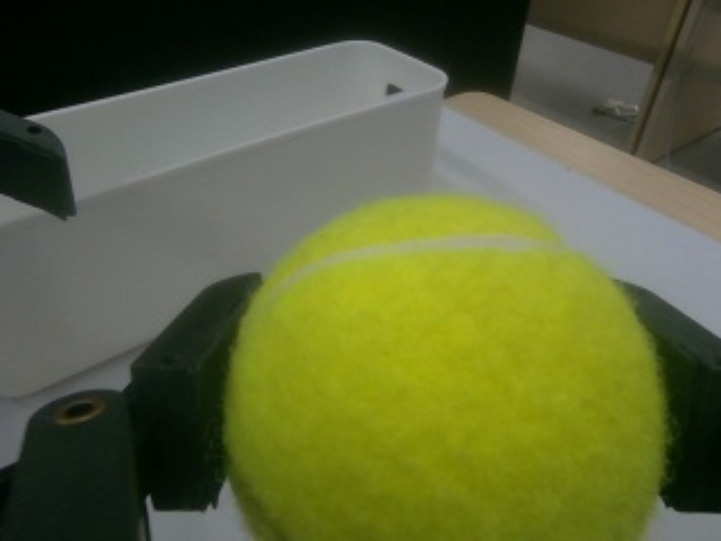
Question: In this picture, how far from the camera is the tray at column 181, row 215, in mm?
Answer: 225

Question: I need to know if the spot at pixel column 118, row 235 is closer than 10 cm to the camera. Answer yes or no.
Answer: No

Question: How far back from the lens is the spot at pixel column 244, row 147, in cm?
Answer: 22.2

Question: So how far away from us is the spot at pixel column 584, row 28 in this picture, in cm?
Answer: 157.9

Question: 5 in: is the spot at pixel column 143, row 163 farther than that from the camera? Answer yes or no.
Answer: Yes

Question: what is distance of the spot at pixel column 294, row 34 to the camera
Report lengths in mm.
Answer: 1047

